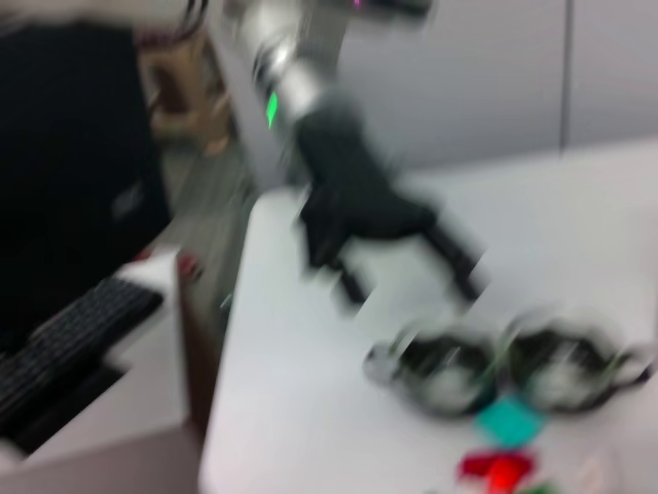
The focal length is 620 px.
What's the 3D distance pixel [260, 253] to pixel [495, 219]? 246 mm
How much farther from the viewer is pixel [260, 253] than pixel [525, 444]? 238 mm
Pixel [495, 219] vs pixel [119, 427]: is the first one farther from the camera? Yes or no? no
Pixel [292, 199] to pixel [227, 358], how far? 259 mm
